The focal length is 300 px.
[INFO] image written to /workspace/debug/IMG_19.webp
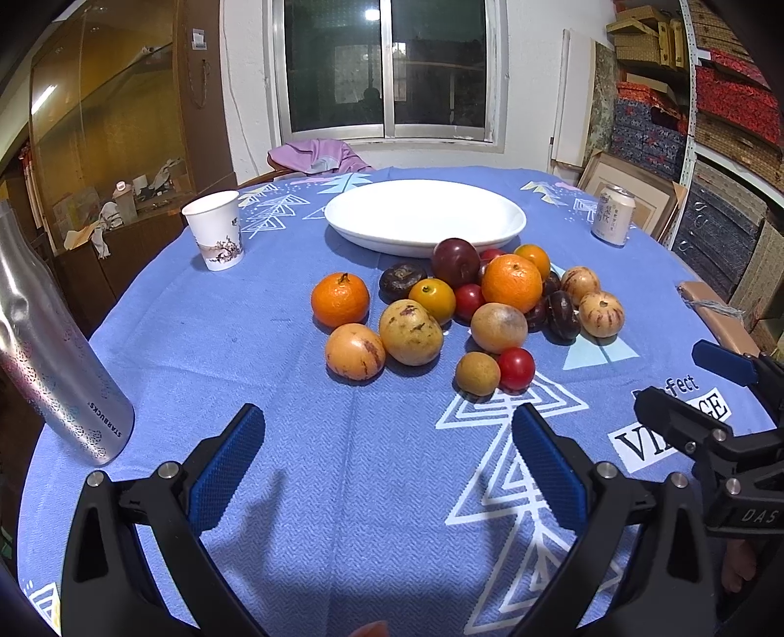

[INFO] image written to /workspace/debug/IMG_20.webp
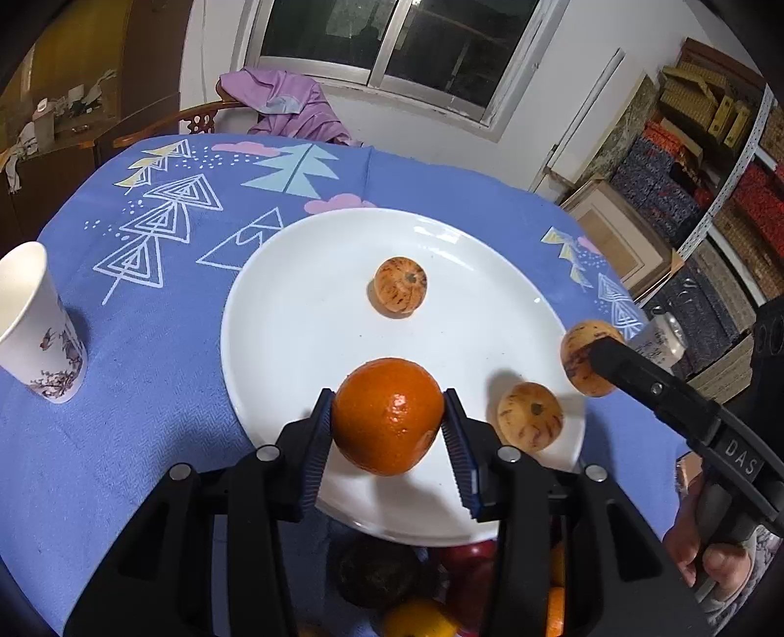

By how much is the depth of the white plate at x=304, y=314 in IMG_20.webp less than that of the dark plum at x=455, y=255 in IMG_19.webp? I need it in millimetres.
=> 31
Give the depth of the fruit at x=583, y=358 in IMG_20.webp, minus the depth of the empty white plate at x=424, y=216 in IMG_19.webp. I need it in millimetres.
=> -273
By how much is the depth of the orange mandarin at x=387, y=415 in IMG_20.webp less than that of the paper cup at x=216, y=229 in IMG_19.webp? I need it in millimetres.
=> 196
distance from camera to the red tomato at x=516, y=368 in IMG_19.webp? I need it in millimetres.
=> 178
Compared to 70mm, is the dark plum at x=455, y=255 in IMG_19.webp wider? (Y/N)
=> N
